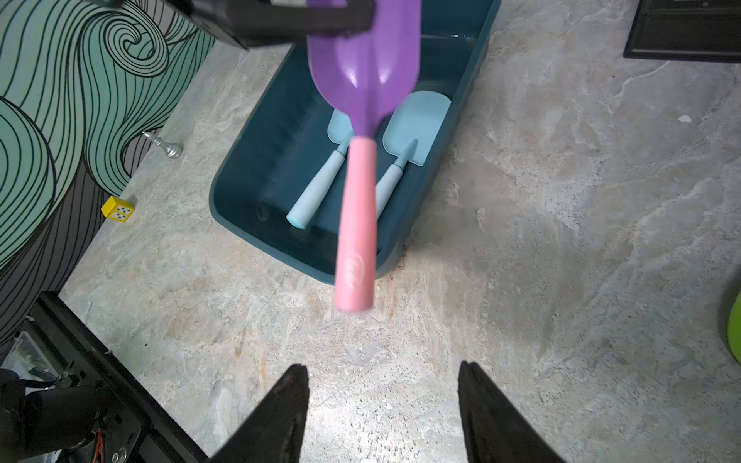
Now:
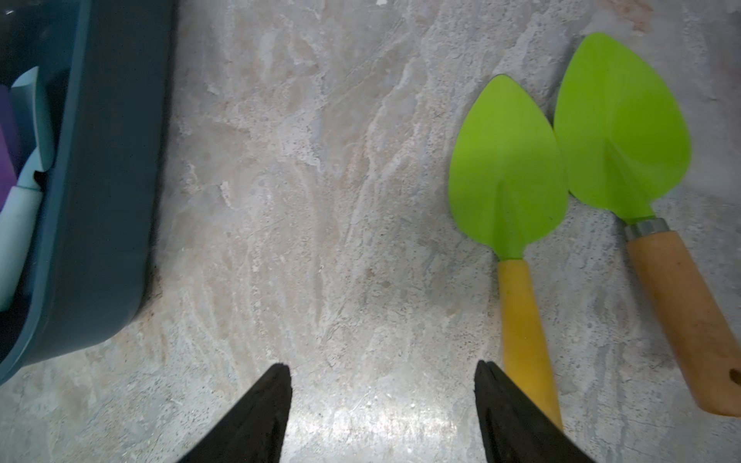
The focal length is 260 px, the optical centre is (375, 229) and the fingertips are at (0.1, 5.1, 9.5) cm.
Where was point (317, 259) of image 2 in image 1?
[553, 306]
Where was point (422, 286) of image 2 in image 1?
[664, 383]
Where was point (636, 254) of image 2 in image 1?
out of view
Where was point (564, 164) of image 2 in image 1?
out of view
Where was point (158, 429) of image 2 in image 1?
[370, 364]
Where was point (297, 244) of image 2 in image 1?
[537, 285]
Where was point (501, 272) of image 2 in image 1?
out of view
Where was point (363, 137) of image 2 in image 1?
[632, 225]
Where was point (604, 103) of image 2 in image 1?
out of view
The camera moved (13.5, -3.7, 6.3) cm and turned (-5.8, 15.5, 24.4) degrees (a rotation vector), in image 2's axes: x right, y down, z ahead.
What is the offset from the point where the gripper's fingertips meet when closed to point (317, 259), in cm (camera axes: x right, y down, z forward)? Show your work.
In image 1: (553, 306)
Lens distortion: small
Corrected for the turn = (553, 306) rotated by (5.8, -15.5, -24.4) degrees = (472, 216)
Parallax in x = 472 - 317 = 155 px
Pixels from centre = 472 - 375 = 97 px
Depth = (focal length × move right - pixels from centre × move ahead) / parallax = (260 × 13.5 - 97 × 6.3) / 155 = (3510 - 611.1) / 155 = 2898.9 / 155 = 18.7 cm
Right of the camera ≈ -4.2 cm
Down from the camera ≈ 2.0 cm
From the fingertips = (right, down, depth) - fingertips = (-4.2, 2.0, 18.7) - (0.1, 5.1, 9.5) = (-4.3, -3.1, 9.2) cm
If I closed now, would that point be between the fingertips? no
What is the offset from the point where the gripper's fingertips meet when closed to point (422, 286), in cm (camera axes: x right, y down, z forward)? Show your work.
In image 1: (664, 383)
Lens distortion: small
Corrected for the turn = (664, 383) rotated by (5.8, -15.5, -24.4) degrees = (558, 235)
Parallax in x = 558 - 422 = 136 px
Pixels from centre = 558 - 375 = 183 px
Depth = (focal length × move right - pixels from centre × move ahead) / parallax = (260 × 13.5 - 183 × 6.3) / 136 = (3510 - 1152.9) / 136 = 2357.1 / 136 = 17.3 cm
Right of the camera ≈ 3.1 cm
Down from the camera ≈ 3.6 cm
From the fingertips = (right, down, depth) - fingertips = (3.1, 3.6, 17.3) - (0.1, 5.1, 9.5) = (3.0, -1.5, 7.8) cm
If I closed now, would that point be between the fingertips? no
